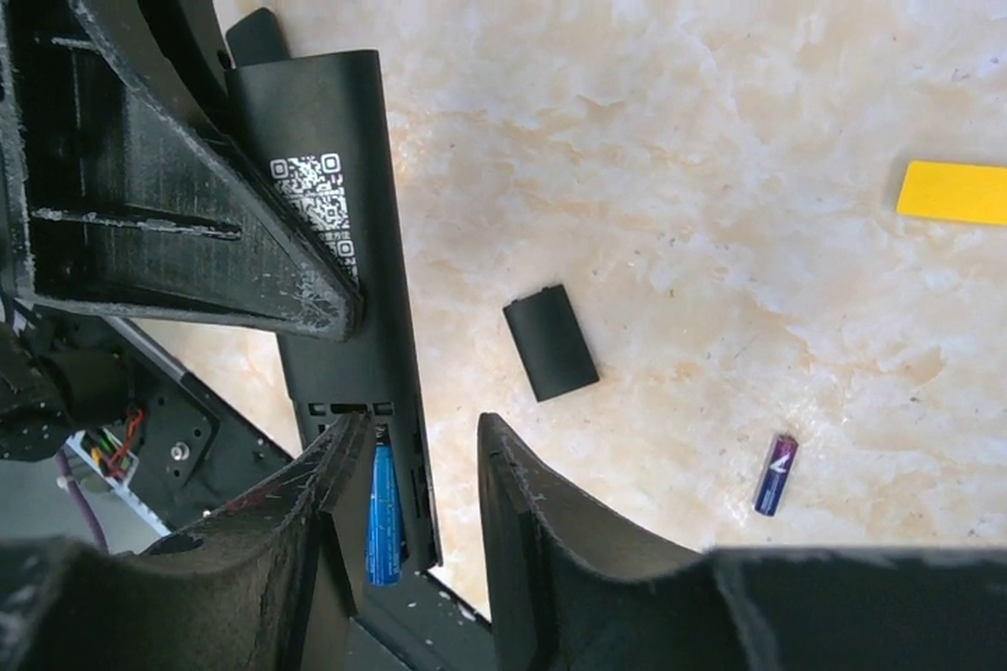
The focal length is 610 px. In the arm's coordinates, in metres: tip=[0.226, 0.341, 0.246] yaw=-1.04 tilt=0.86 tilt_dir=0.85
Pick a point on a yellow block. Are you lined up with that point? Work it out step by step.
Yellow block: pixel (978, 195)
Where the gripper would land if lowered straight down: (554, 352)
Offset right in the image: about 0.196 m
Offset up in the image: about 0.081 m
Image right, in the arm's axes = (cos(yaw), sin(yaw)) = (cos(-1.04), sin(-1.04)) = (0.506, -0.862)
Image up, in the arm's axes = (-sin(yaw), cos(yaw)) = (0.862, 0.506)
Move = offset right * image right + offset up * image up = 0.196 * (0.506, -0.862) + 0.081 * (0.862, 0.506) = (0.169, -0.128) m
New position = tip + move = (0.226, 0.341) + (0.169, -0.128) = (0.395, 0.213) m
Distance to move = sqrt(0.169^2 + (-0.128)^2) = 0.212 m
Lined up (within 0.02 m)? 0.212 >= 0.02, so no
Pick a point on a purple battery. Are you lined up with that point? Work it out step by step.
Purple battery: pixel (783, 448)
Where the gripper would land if lowered straight down: (554, 352)
Offset right in the image: about 0.124 m
Offset up in the image: about -0.047 m
Image right, in the arm's axes = (cos(yaw), sin(yaw)) = (cos(-1.04), sin(-1.04)) = (0.506, -0.862)
Image up, in the arm's axes = (-sin(yaw), cos(yaw)) = (0.862, 0.506)
Move = offset right * image right + offset up * image up = 0.124 * (0.506, -0.862) + (-0.047) * (0.862, 0.506) = (0.022, -0.131) m
New position = tip + move = (0.226, 0.341) + (0.022, -0.131) = (0.248, 0.210) m
Distance to move = sqrt(0.022^2 + (-0.131)^2) = 0.133 m
Lined up (within 0.02 m)? 0.133 >= 0.02, so no
